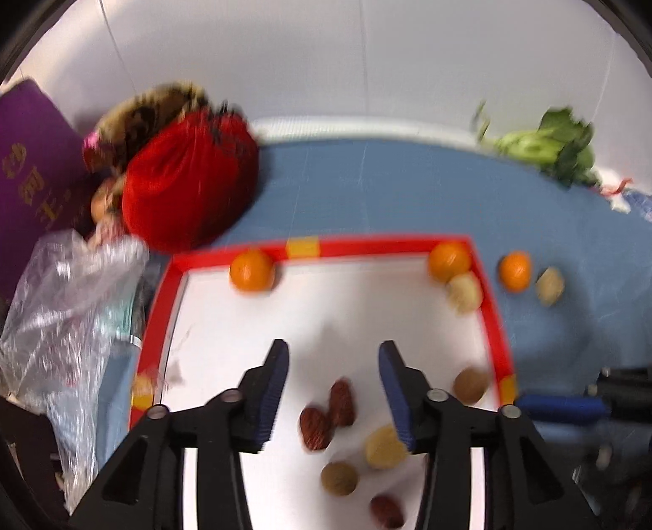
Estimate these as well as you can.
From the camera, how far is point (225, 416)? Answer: 63 mm.
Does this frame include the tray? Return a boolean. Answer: True
